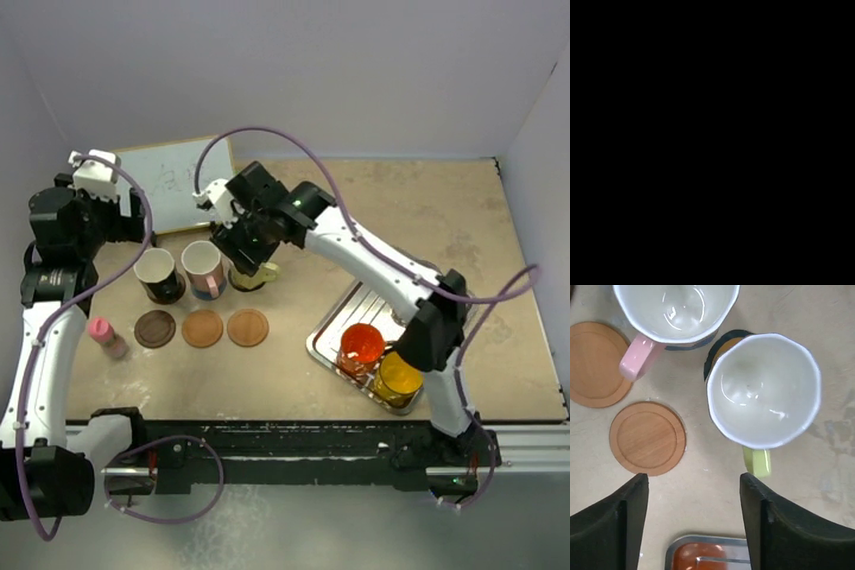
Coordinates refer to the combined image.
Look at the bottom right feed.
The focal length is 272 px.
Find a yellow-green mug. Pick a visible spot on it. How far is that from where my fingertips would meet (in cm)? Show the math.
Where the fingertips would meet: pixel (694, 477), depth ≈ 15.0 cm
Yellow-green mug: pixel (764, 390), depth ≈ 27.6 cm
Forward = object depth − fingertip depth = 27.6 − 15.0 = 12.6 cm
Right of the fingertips ≈ 7.1 cm
Down from the fingertips ≈ -7.5 cm
Total distance = √(forward² + right² + down²) = √(12.6² + 7.1² + (-7.5)²) = 16.3 cm
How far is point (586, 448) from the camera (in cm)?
32.7
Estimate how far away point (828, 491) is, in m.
0.346
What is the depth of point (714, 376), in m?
0.191
